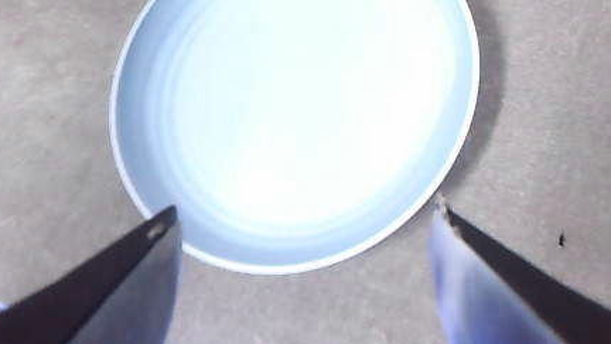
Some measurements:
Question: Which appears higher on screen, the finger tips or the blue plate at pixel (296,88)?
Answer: the blue plate at pixel (296,88)

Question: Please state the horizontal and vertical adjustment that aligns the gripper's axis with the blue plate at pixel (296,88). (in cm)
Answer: left 0.6 cm, then down 4.9 cm

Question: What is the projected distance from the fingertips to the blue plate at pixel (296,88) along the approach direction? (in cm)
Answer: 22.5 cm

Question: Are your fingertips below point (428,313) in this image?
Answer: no

